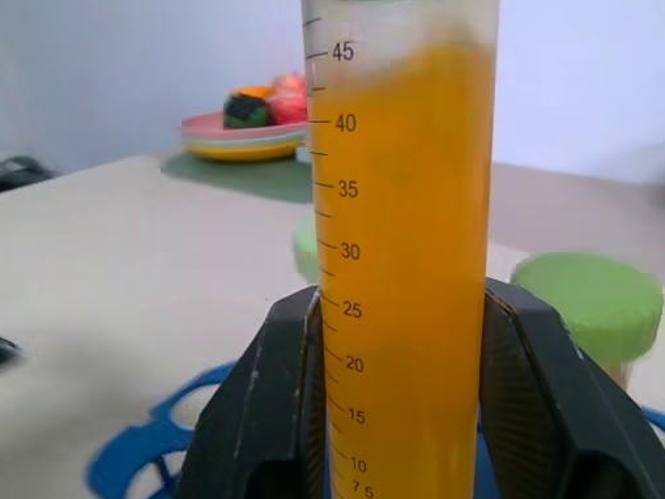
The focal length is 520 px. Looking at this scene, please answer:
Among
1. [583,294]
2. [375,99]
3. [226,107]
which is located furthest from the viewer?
[226,107]

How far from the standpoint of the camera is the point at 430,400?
8.1cm

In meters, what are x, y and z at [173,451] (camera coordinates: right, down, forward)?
(-0.056, 0.071, 0.178)

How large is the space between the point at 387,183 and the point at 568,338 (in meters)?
0.033

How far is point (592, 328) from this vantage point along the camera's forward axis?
0.387 ft

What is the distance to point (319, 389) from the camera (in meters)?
0.076

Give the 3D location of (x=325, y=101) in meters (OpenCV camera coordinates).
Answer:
(-0.001, -0.021, 0.074)

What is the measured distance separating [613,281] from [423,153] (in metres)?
0.082

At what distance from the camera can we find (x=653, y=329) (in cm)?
12.8

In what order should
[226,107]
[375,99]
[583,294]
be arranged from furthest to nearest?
[226,107], [583,294], [375,99]

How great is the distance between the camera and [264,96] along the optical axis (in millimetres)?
692

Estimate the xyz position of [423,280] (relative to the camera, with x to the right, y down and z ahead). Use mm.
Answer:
(13, 4, 74)

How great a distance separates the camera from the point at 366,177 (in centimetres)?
7.2

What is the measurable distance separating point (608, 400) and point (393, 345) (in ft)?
0.097

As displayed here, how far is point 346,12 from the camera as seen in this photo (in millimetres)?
68

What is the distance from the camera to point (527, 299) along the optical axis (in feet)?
0.260

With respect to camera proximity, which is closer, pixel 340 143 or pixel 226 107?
pixel 340 143

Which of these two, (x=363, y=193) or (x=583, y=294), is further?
(x=583, y=294)

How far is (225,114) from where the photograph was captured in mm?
677

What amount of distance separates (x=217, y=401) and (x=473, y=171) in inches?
1.85

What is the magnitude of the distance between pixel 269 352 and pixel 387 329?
0.70 inches

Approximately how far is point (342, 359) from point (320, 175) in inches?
1.16
